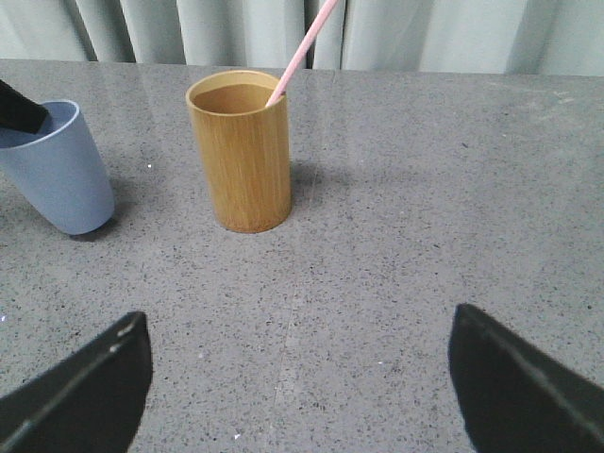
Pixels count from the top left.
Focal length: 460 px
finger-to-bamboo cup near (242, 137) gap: 26.9cm
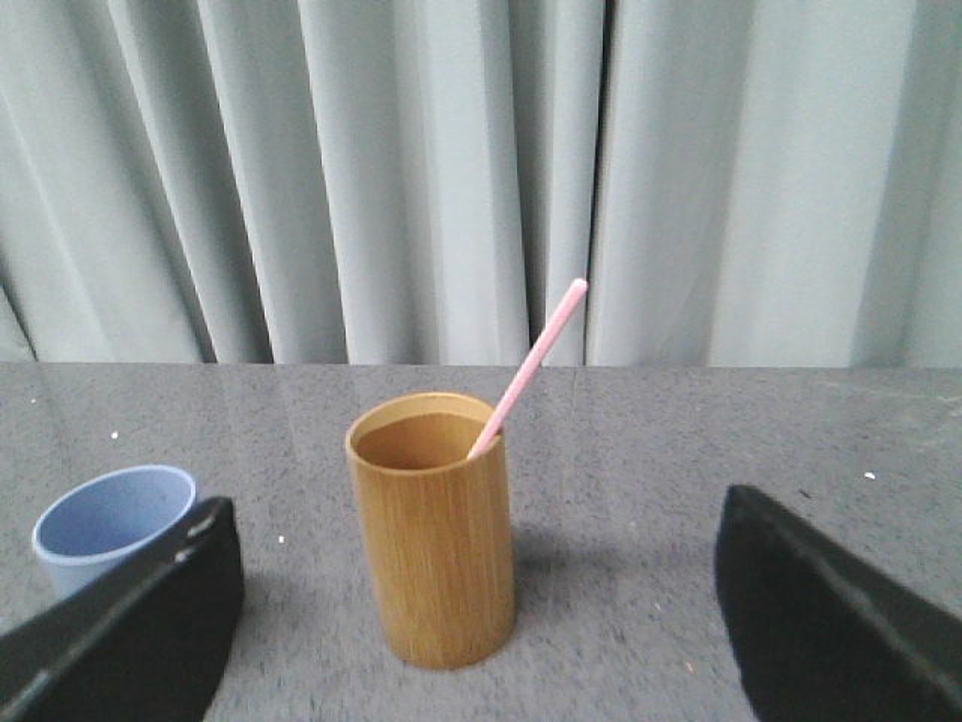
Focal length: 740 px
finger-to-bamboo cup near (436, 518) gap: 24.6cm
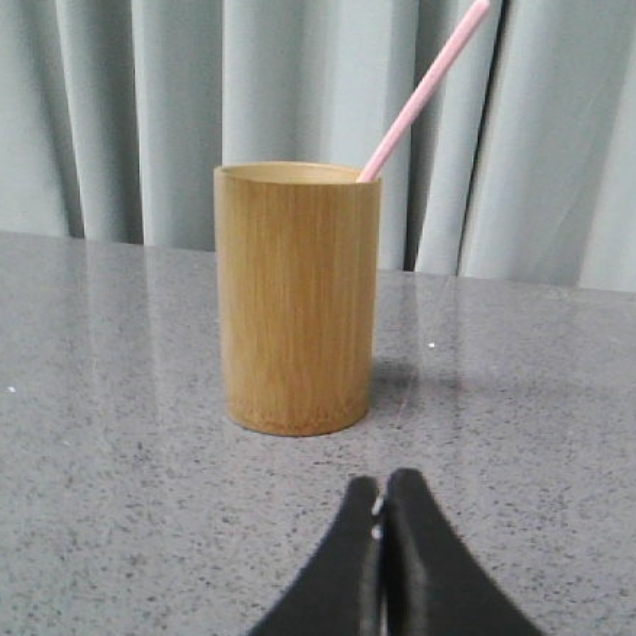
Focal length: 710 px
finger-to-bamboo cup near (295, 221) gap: 22.5cm
